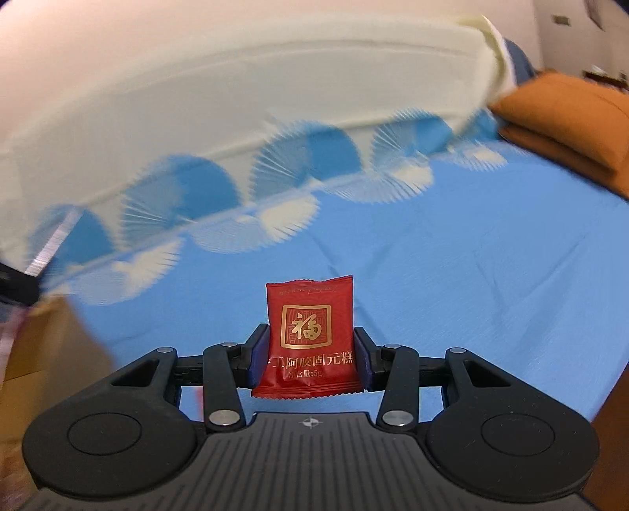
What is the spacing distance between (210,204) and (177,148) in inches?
5.65

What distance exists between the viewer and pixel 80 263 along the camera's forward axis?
514mm

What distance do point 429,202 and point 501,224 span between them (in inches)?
5.79

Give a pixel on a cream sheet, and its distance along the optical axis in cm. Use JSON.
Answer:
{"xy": [236, 98], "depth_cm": 53.3}

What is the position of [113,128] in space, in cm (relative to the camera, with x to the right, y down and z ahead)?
(-40.9, -27.7, 45.9)

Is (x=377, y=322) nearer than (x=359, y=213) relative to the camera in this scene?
Yes

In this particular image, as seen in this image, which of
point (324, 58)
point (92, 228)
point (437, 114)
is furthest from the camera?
point (437, 114)

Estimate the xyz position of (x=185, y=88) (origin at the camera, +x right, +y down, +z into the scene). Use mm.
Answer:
(-260, -359, 488)

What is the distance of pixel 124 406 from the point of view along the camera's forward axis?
0.053 metres

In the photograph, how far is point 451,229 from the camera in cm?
44.2

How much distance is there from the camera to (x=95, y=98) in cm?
41.8

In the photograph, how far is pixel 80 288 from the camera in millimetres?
500

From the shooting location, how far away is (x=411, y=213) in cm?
50.1

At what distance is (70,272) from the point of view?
0.509 metres

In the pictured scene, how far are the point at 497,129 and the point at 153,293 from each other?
3.554 feet

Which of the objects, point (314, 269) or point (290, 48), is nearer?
point (314, 269)

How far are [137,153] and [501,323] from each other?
0.680 metres

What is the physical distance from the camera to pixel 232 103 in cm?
53.3
